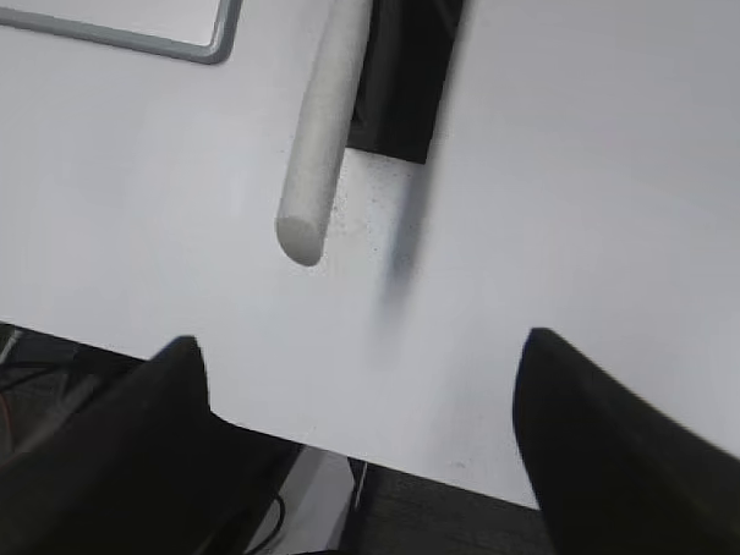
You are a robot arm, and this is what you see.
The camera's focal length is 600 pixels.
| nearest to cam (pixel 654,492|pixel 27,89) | pixel 654,492 |
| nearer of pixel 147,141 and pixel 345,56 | pixel 345,56 |
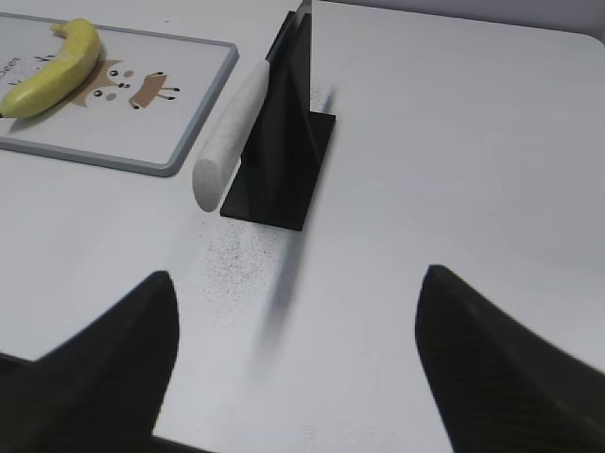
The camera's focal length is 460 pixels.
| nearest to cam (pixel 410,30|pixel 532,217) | pixel 532,217 |
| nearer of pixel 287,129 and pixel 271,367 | pixel 271,367 |
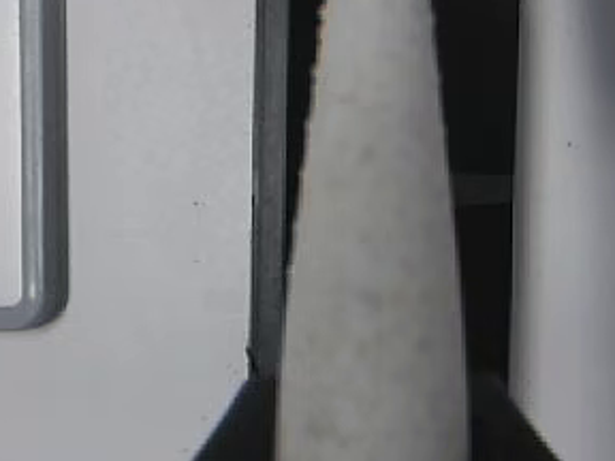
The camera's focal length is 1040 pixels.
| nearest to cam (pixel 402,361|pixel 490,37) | pixel 402,361 |
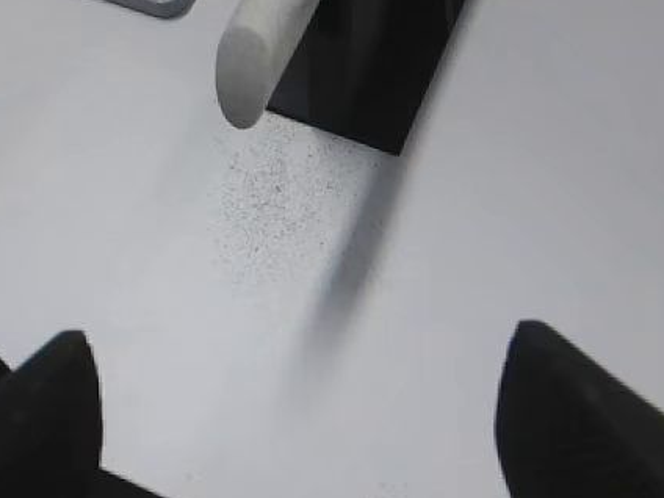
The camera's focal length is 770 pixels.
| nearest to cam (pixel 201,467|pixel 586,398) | pixel 586,398 |
